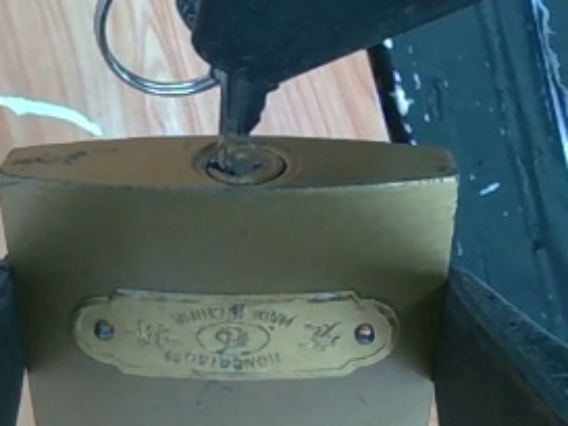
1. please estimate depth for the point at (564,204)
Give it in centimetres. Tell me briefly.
The point at (564,204) appears at a camera distance of 35.5 centimetres.
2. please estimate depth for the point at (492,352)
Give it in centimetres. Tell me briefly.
The point at (492,352) appears at a camera distance of 11.3 centimetres.
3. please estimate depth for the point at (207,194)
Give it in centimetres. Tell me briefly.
The point at (207,194) appears at a camera distance of 12.3 centimetres.
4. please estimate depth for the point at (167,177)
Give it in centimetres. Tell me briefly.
The point at (167,177) appears at a camera distance of 12.6 centimetres.
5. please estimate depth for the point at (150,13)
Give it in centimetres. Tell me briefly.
The point at (150,13) appears at a camera distance of 28.4 centimetres.
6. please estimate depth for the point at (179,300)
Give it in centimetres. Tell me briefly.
The point at (179,300) appears at a camera distance of 13.3 centimetres.
